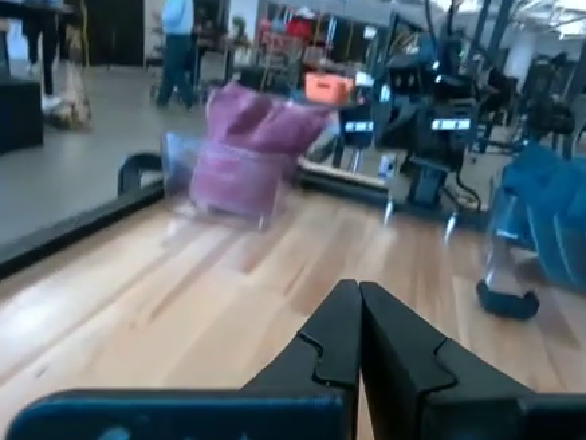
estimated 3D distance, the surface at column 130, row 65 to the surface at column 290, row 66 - 1.74 meters
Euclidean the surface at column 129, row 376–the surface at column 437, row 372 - 0.31 meters
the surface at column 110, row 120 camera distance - 3.94 meters
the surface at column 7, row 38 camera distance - 3.52 meters
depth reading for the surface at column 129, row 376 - 0.32 meters
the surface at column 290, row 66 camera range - 4.15 meters
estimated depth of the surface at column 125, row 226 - 0.53 meters
